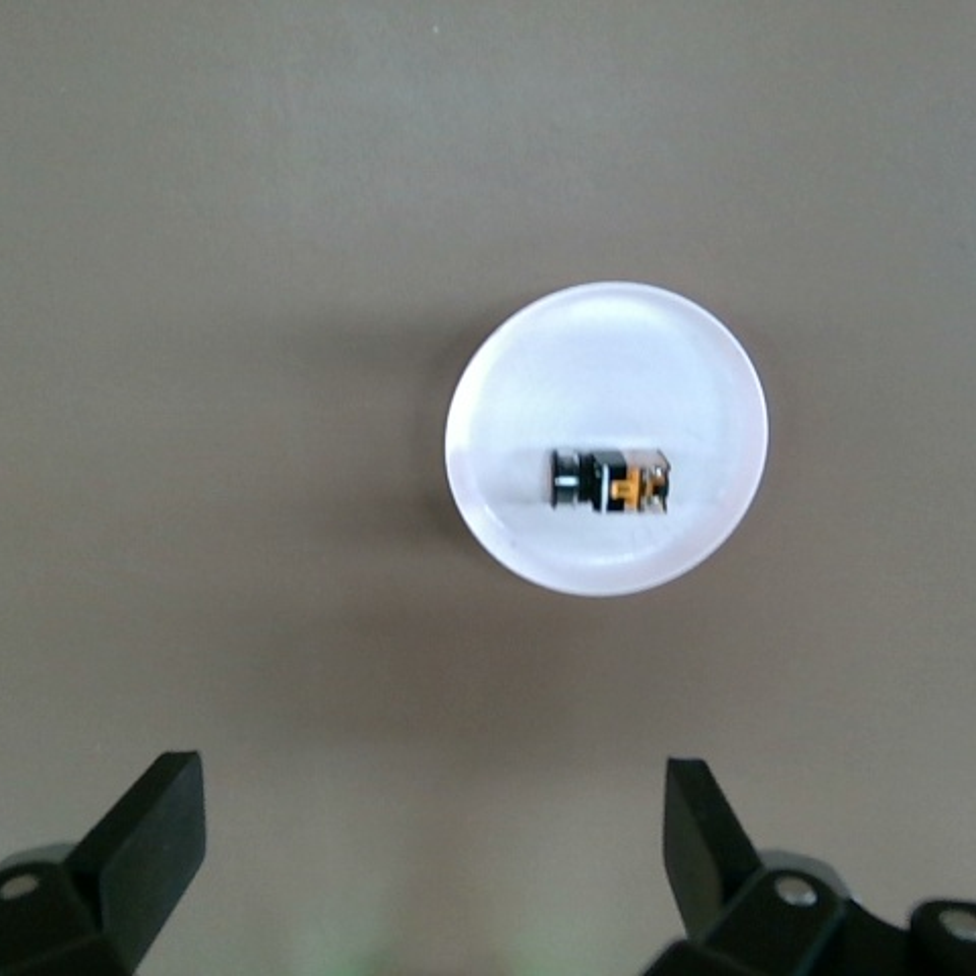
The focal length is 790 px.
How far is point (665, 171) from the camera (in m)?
0.418
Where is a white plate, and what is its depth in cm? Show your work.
Position in the image: (606, 364)
Endpoints: (446, 439), (765, 439)
Size in the image = 765 - 446 = 319 px
Real size ~ 18.4 cm
Distance = focal length * real size / size in the image = 790 * 18.4 / 319 = 45.6 cm
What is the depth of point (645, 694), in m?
0.525
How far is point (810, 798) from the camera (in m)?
0.556
